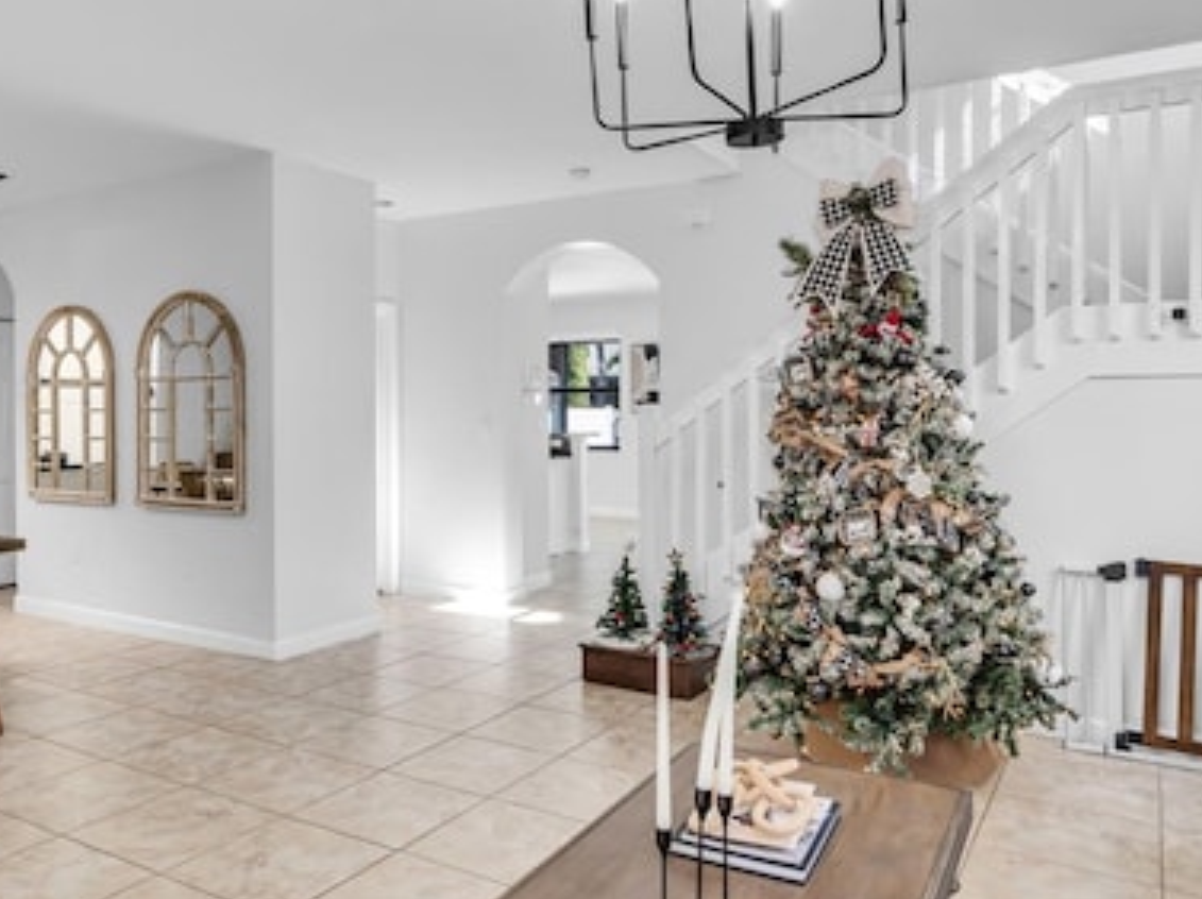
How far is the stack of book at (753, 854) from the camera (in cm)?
179.5
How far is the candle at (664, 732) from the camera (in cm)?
138.6
